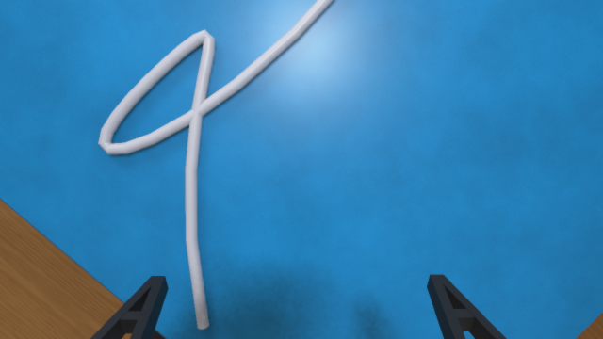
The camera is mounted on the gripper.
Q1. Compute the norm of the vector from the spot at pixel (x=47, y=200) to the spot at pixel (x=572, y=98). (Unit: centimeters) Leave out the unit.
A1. 32

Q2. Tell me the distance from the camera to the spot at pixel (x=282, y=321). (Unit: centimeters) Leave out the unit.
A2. 24

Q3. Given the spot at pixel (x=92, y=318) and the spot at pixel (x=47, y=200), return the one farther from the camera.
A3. spot at pixel (x=92, y=318)

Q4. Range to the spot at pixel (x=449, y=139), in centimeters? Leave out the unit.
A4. 24

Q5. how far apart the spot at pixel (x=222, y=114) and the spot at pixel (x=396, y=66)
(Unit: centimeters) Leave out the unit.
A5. 11

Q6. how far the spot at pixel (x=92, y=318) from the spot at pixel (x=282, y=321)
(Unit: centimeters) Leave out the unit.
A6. 105

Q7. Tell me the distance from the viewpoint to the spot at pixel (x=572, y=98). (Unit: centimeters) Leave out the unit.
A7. 24

